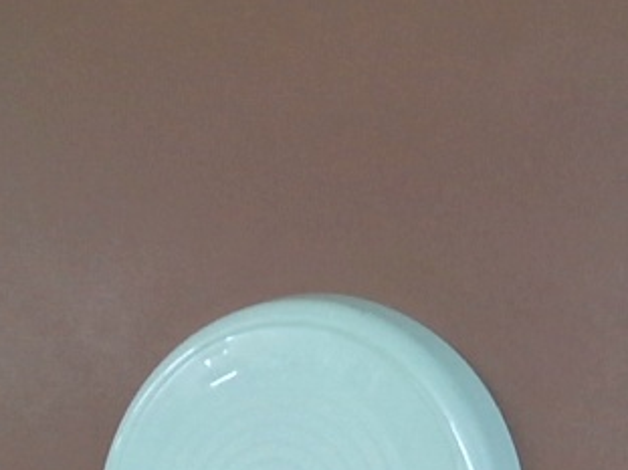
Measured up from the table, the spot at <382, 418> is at 3 centimeters.
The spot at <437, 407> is 3 centimeters above the table.
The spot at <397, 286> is 0 centimeters above the table.
